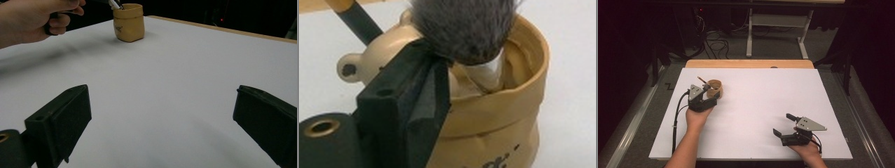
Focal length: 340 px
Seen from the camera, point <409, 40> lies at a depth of twelve centimetres.
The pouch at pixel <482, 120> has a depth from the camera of fourteen centimetres.
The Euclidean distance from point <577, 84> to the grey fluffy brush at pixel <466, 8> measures nineteen centimetres.
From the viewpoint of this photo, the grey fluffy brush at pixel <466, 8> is eight centimetres away.
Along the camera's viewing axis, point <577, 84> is twenty-four centimetres out.
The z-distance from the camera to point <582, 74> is twenty-five centimetres.
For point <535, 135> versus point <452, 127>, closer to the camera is point <452, 127>.
